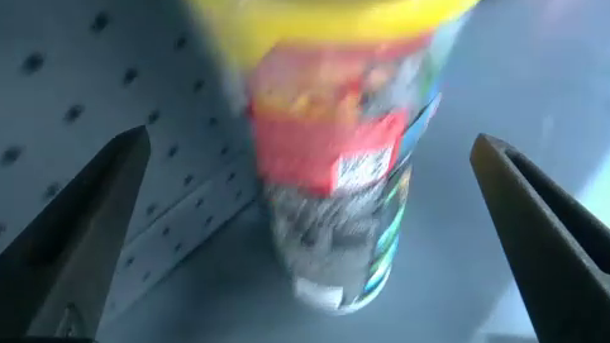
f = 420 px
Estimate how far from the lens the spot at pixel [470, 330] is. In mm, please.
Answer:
233
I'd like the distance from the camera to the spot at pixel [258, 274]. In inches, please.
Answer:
9.8
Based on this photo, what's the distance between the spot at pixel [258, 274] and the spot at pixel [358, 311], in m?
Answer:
0.062
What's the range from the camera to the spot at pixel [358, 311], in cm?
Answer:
23.7
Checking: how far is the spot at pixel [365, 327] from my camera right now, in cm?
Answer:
23.3
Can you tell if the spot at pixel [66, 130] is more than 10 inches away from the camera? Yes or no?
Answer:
No.
